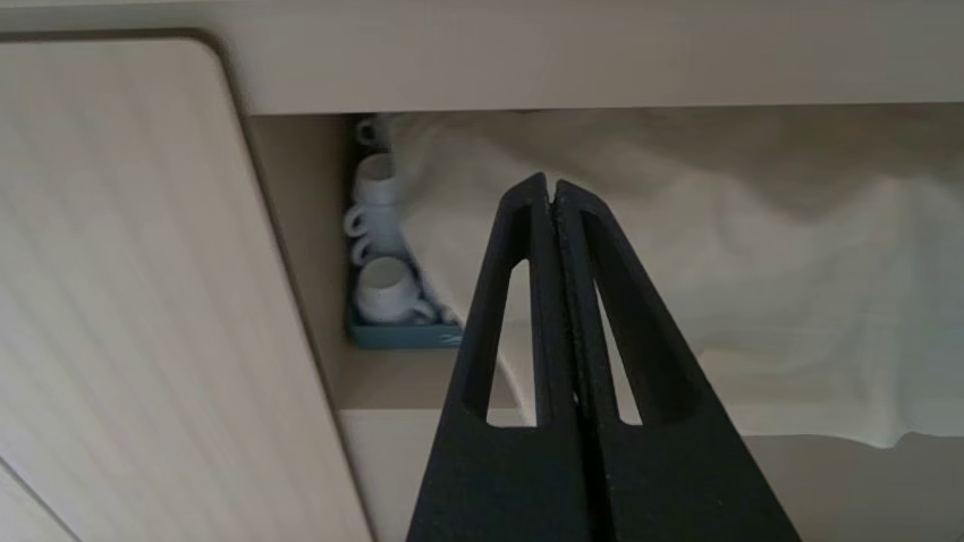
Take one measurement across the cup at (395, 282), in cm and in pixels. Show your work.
True size ≈ 7.4 cm
Endpoints: (395, 259), (395, 323)
Size in the image = 323 − 259 = 64 px
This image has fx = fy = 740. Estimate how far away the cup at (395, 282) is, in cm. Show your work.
Distance = focal length × true size / size in the image = 740 × 7.4 / 64 = 85.6 cm
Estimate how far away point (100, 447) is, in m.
0.833
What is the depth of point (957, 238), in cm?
76.0
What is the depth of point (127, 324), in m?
0.686
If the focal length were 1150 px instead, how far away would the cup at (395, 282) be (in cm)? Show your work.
Distance = focal length × true size / size in the image = 1150 × 7.4 / 64 = 133.0 cm
